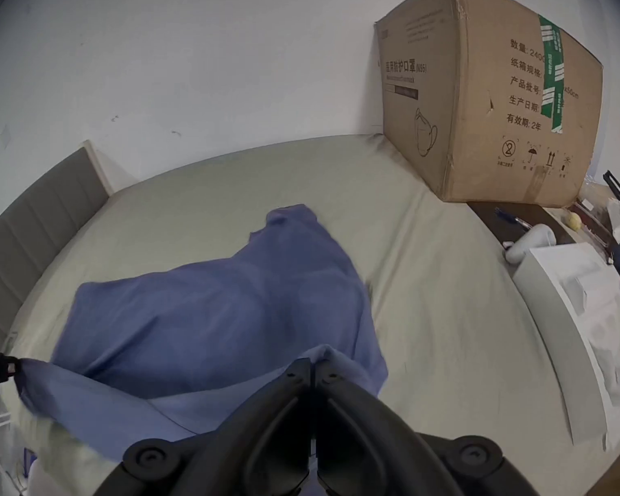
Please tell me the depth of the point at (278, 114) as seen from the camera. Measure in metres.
0.883 metres
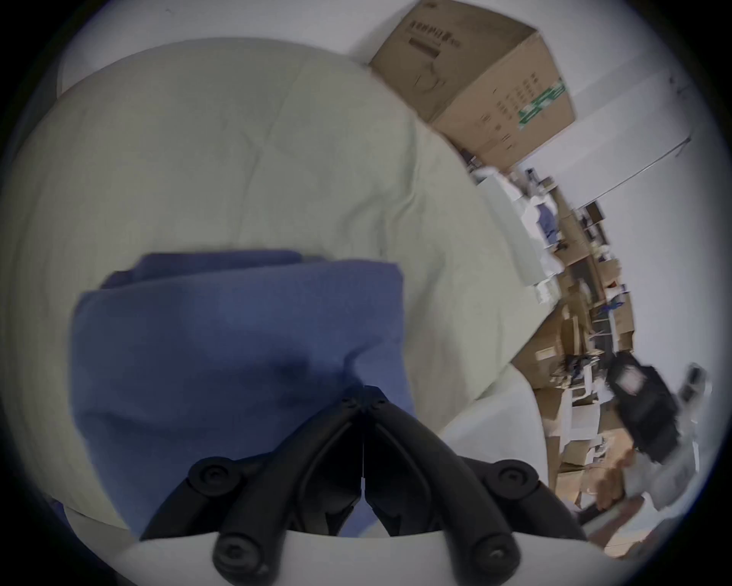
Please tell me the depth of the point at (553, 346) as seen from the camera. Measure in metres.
0.826 metres
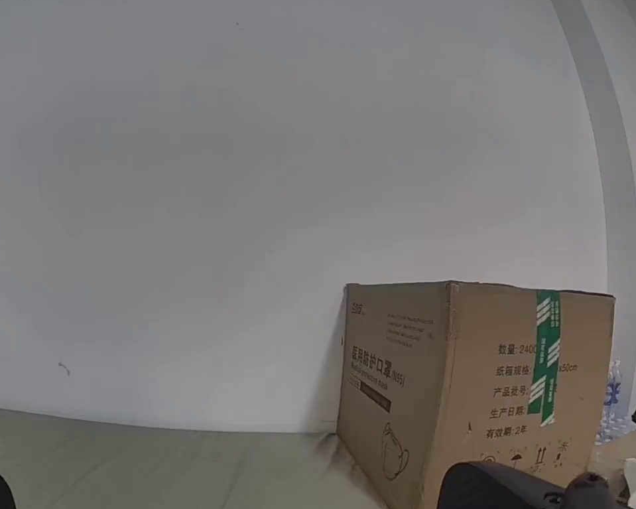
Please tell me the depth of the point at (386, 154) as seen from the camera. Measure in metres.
1.338 metres
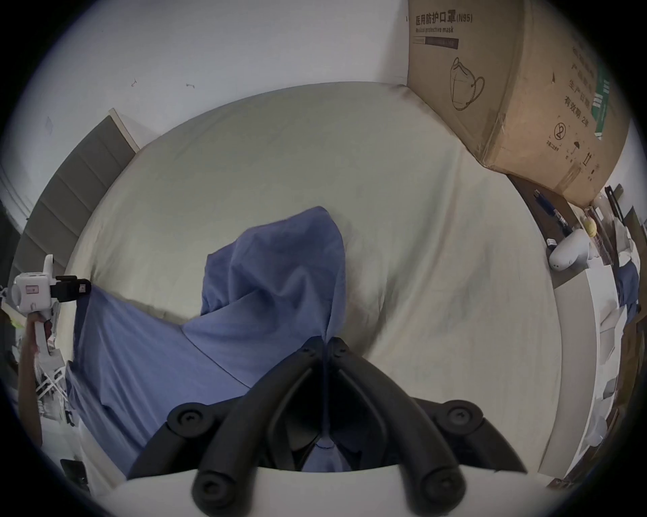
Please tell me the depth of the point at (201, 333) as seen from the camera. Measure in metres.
0.148 metres
